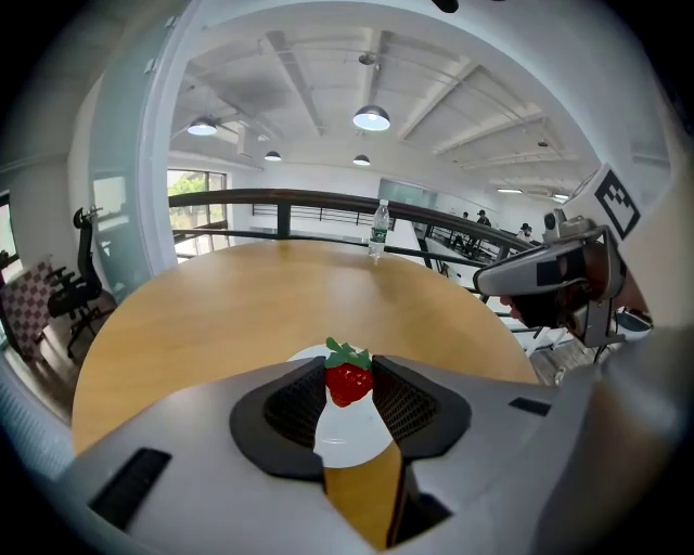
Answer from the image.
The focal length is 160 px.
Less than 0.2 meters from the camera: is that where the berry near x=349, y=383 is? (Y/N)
Y
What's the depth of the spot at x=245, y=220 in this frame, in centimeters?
554.4 centimeters
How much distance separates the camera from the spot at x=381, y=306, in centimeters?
35.3 centimeters
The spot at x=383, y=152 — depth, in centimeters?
496.6 centimeters
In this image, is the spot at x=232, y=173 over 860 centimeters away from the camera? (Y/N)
N
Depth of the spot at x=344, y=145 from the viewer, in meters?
4.875 meters
